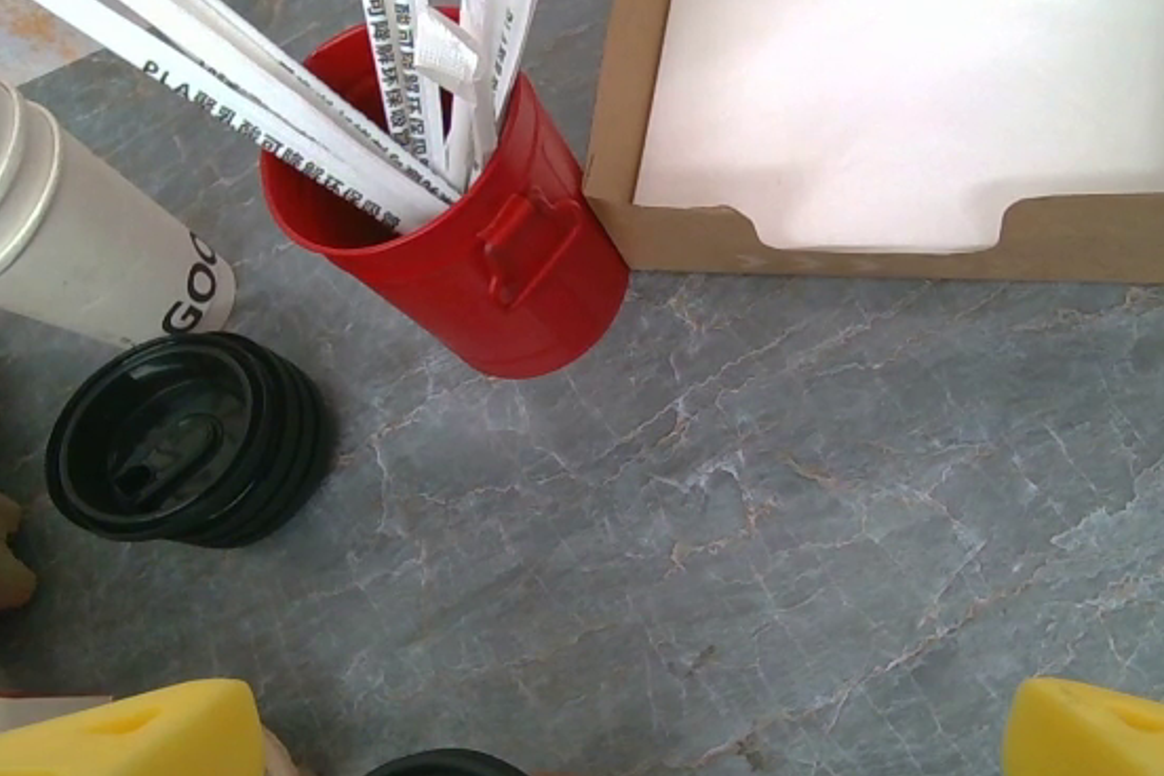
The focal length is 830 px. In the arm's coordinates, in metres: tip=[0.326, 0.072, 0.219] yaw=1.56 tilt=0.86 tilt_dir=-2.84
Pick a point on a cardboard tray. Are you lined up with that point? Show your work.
Cardboard tray: pixel (1129, 239)
Going straight down, the gripper lands at: (836, 709)
Offset right in the image ≈ 0.107 m
Offset up in the image ≈ 0.139 m
Image right, in the arm's axes = (cos(yaw), sin(yaw)) = (cos(1.56), sin(1.56)) = (0.011, 1.000)
Image up, in the arm's axes = (-sin(yaw), cos(yaw)) = (-1.000, 0.011)
Move = offset right × image right + offset up × image up = 0.107 × (0.011, 1.000) + 0.139 × (-1.000, 0.011) = (-0.138, 0.109) m
Goal = tip + move = (0.326, 0.072) + (-0.138, 0.109) = (0.188, 0.181) m
Length of the move = √((-0.138)² + 0.109²) = 0.176 m
Lined up (within 0.02 m)? 0.176 ≥ 0.02, so no
